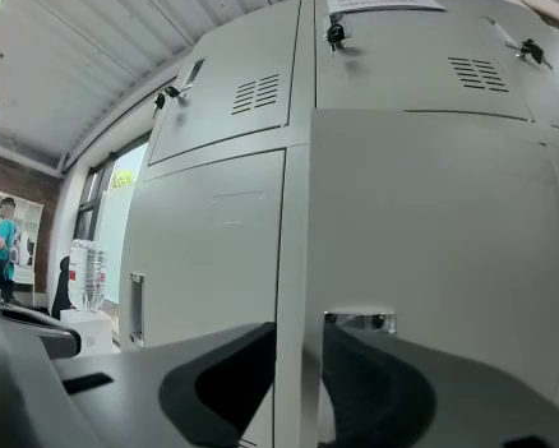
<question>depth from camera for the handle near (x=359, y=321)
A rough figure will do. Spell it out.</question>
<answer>Thirteen centimetres</answer>
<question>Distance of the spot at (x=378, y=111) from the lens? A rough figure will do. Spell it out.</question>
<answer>Seventeen centimetres</answer>
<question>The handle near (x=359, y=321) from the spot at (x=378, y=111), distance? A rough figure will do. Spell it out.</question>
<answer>Twenty centimetres</answer>
